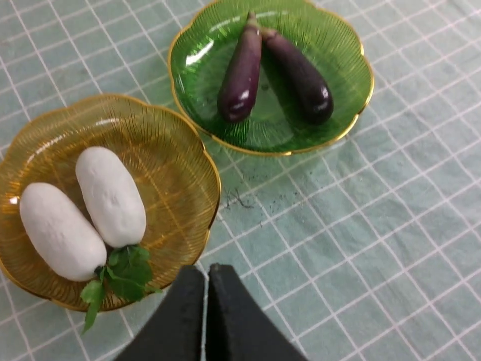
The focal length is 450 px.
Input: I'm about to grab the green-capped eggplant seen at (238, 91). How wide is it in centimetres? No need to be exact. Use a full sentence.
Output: The span of the green-capped eggplant seen at (238, 91) from edge to edge is 4cm.
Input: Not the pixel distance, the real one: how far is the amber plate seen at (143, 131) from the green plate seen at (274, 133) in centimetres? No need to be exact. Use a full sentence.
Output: The 3D distance between the amber plate seen at (143, 131) and the green plate seen at (274, 133) comes to 16cm.
